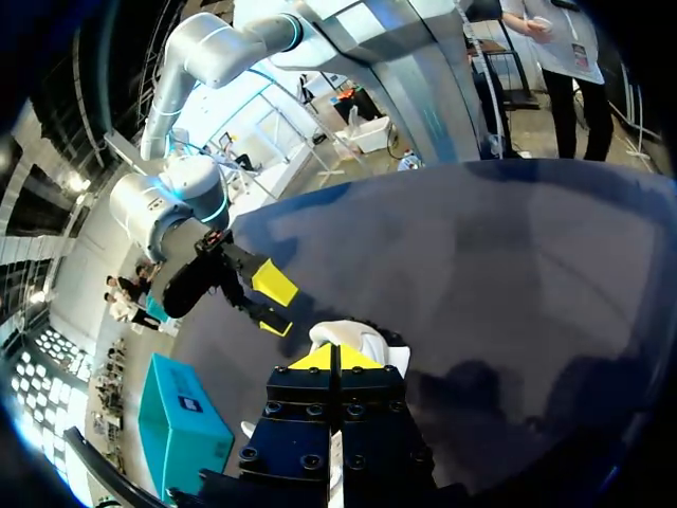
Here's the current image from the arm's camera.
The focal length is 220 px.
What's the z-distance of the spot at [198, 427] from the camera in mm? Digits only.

277

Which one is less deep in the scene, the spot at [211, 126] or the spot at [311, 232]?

spot at [311, 232]

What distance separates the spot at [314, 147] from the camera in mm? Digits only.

3229

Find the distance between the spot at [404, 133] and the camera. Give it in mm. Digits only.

705

